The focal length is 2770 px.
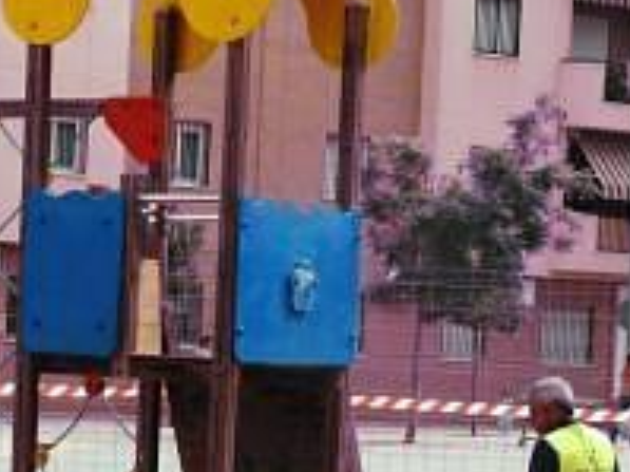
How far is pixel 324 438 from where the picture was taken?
14.4 metres

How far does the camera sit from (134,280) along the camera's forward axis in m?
13.3

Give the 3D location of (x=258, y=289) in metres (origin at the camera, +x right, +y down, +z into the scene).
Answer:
(-0.28, 0.26, 13.42)

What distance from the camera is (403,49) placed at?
51.7 metres

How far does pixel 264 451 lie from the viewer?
14477 mm

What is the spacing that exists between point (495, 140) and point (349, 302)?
1502 inches

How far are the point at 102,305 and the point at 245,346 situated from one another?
72 cm

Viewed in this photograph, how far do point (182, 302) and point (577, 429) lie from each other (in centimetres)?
380

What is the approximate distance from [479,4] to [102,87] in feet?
27.2

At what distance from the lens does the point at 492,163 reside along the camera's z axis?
1921 inches

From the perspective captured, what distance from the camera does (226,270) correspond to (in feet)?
43.6

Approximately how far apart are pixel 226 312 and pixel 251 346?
0.26 meters

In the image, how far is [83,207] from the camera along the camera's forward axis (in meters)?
13.5

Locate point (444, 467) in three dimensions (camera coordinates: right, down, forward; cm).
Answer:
(130, 231, 2763)

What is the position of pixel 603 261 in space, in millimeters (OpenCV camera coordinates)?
(5543, 493, 53527)

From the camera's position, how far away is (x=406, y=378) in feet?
124

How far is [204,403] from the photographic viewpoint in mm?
13902

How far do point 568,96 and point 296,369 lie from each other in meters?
39.8
